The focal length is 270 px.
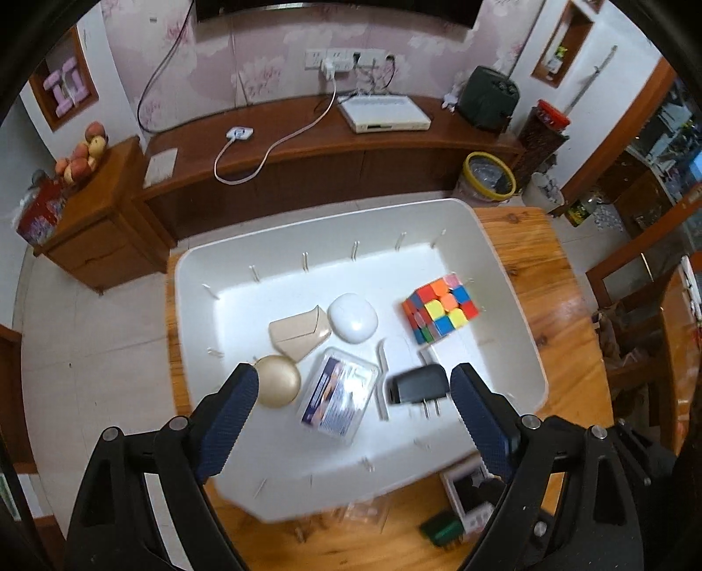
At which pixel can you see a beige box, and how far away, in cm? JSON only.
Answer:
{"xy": [299, 334], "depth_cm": 25.7}

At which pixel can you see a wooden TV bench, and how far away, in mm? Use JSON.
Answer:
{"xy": [329, 145], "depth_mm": 796}

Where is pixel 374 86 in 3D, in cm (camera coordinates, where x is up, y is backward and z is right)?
(92.1, -93.8, 10.1)

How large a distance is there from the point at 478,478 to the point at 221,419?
0.916ft

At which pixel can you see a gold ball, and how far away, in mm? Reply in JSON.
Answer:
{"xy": [277, 381], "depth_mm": 244}

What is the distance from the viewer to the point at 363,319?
0.275 meters

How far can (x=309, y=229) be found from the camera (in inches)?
9.64

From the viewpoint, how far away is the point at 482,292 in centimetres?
28.0

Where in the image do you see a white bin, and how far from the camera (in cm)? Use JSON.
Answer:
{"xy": [518, 308], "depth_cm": 23.2}

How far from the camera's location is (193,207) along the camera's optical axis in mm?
847

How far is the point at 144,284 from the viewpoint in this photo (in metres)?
0.908

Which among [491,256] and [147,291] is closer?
[491,256]

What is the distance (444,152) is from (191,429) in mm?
1163

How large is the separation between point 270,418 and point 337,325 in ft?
0.391

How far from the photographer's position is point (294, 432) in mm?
241

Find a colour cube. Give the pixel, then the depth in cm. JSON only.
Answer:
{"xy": [441, 310], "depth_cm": 25.3}

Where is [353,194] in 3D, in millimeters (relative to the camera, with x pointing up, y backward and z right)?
(423, -1102, 7)

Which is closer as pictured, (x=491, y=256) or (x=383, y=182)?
(x=491, y=256)

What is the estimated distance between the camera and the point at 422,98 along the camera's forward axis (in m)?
1.023

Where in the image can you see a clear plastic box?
[338,398]

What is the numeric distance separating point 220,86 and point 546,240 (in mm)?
1171

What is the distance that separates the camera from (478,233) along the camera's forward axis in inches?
10.41

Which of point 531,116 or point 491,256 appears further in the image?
point 531,116
